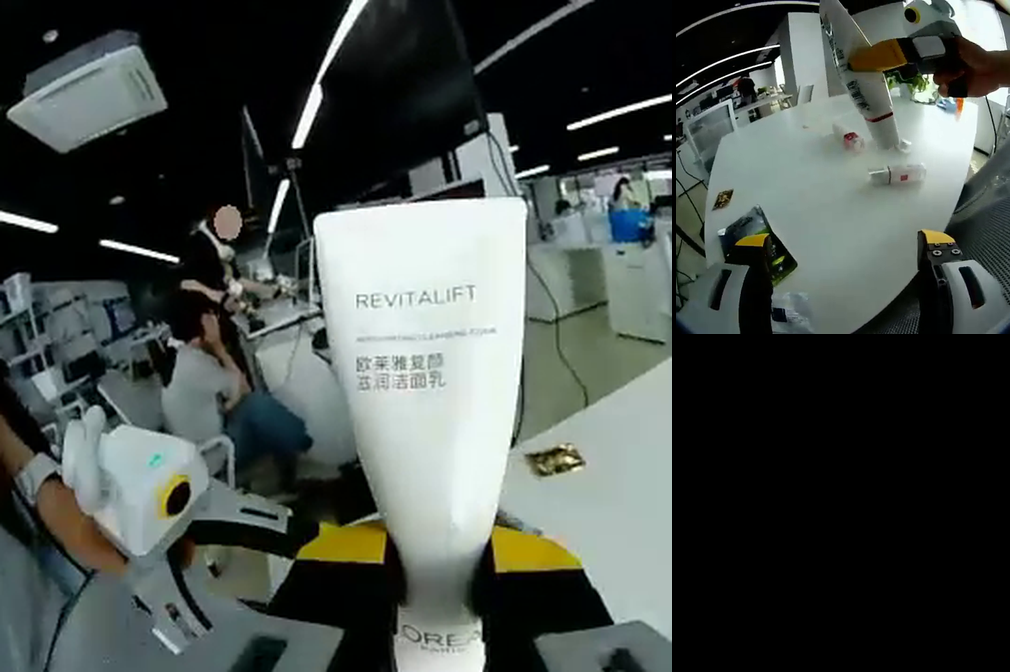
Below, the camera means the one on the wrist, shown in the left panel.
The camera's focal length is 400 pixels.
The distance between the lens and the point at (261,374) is 1.76 meters.
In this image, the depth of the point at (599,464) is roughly 0.37 meters.
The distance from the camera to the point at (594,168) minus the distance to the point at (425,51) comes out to 3.95 meters.
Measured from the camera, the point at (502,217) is 0.07 meters away.
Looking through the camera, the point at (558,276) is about 3.24 meters away.
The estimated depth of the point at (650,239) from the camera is 2.04 meters.
